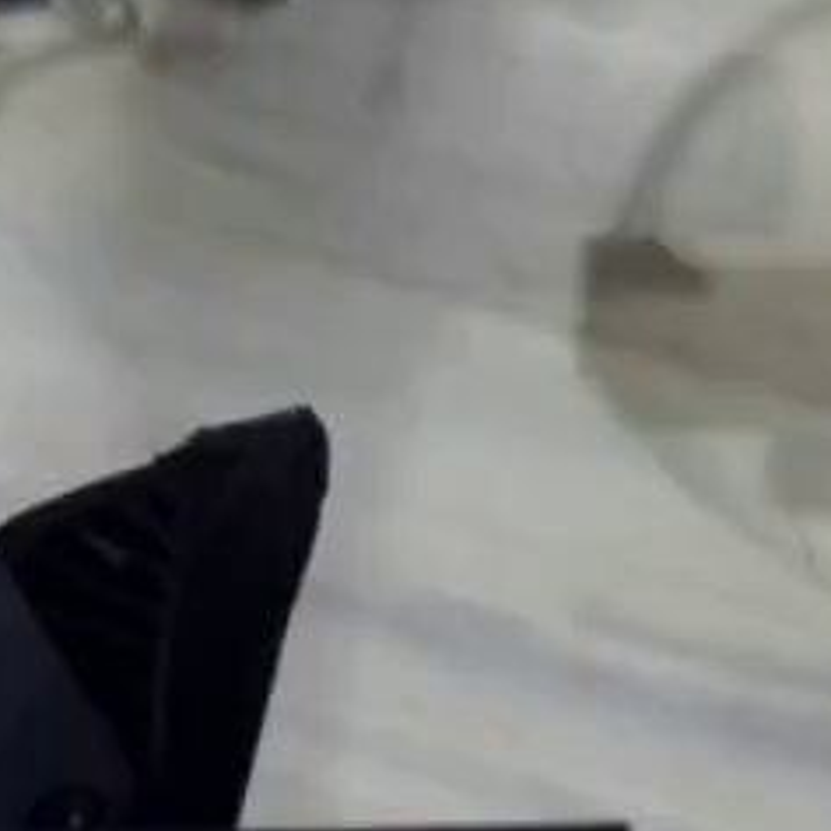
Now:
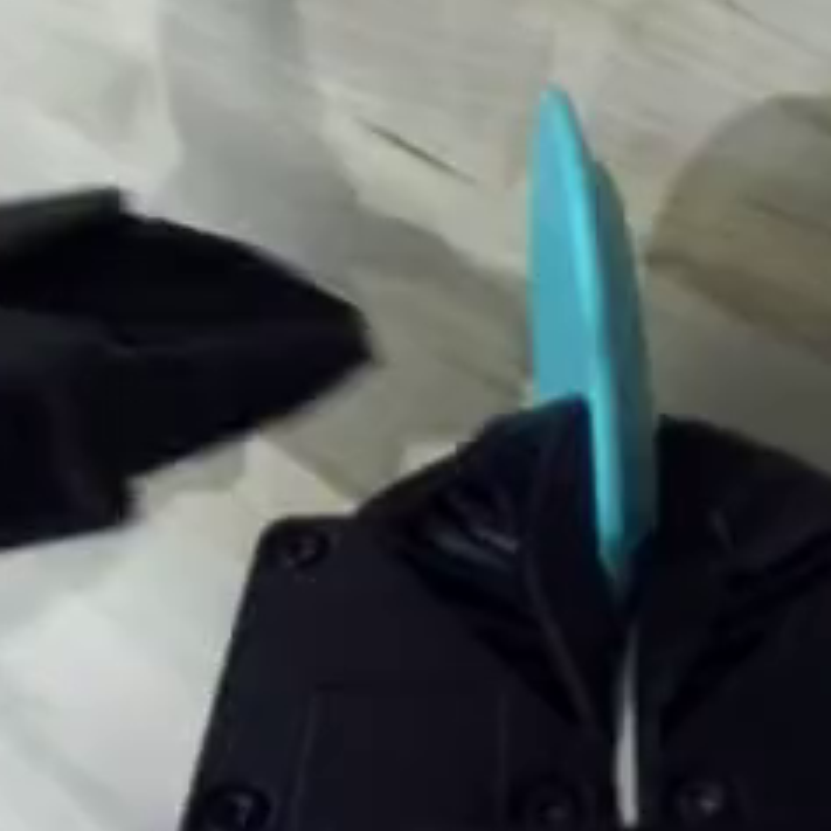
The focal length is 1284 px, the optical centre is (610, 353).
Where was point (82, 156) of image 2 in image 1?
out of view
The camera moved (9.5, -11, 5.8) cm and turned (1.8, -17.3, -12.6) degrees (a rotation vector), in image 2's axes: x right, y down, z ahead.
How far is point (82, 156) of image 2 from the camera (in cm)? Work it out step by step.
In image 1: out of view, so can't triangulate
Estimated depth ~ 38.6 cm
